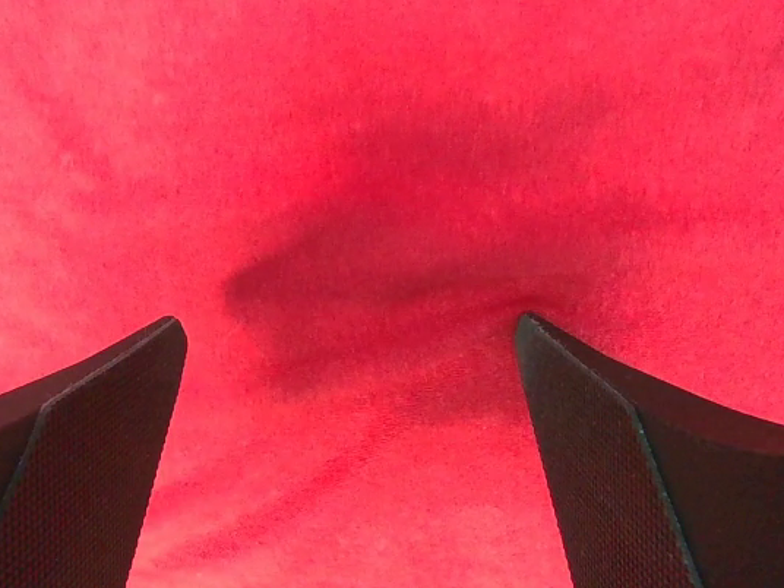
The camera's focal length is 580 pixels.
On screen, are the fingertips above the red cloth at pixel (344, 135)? No.
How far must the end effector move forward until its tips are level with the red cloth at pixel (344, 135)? Something like 0.032 meters.
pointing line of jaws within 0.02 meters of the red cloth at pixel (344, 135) No.
